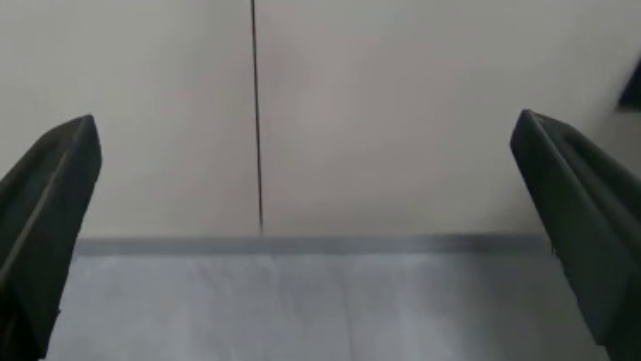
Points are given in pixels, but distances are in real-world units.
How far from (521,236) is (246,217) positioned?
489mm

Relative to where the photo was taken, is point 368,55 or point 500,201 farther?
point 500,201

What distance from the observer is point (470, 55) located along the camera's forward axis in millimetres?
616

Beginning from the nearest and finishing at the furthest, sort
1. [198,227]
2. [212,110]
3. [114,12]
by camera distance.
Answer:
1. [114,12]
2. [212,110]
3. [198,227]

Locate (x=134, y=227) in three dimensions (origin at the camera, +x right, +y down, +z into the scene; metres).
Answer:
(-0.266, 0.067, 0.780)

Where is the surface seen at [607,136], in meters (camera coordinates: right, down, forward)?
(0.356, -0.056, 0.723)

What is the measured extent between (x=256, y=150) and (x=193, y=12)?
0.671 ft

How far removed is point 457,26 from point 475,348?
49.8cm

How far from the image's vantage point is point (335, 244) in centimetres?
94.4

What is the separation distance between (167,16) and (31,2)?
13.2 cm

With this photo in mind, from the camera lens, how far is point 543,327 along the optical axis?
886 millimetres

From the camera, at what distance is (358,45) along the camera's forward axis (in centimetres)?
59.3

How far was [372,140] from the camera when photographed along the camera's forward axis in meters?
0.699

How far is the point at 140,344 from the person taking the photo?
0.825 m

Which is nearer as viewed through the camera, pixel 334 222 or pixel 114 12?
pixel 114 12

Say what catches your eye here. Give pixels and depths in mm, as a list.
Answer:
- cabinet doors (253, 16): 555 mm

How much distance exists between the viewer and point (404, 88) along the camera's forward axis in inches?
25.28

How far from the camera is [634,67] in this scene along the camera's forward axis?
2.124 feet
